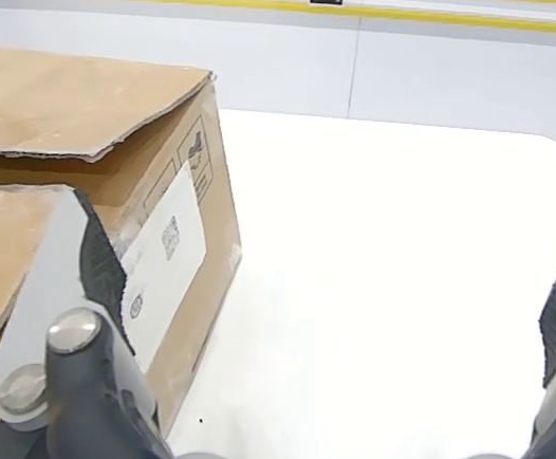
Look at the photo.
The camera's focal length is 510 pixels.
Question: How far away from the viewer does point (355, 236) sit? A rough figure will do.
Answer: roughly 409 millimeters

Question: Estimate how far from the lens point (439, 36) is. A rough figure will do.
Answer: roughly 1853 millimeters

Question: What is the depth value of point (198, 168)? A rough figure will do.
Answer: roughly 290 millimeters

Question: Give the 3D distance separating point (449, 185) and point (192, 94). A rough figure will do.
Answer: roughly 253 millimeters

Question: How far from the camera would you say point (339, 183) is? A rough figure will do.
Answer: roughly 447 millimeters

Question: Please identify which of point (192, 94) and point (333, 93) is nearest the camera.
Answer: point (192, 94)

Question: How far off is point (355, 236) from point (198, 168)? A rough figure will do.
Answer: roughly 162 millimeters

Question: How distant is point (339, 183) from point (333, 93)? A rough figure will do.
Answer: roughly 1259 millimeters

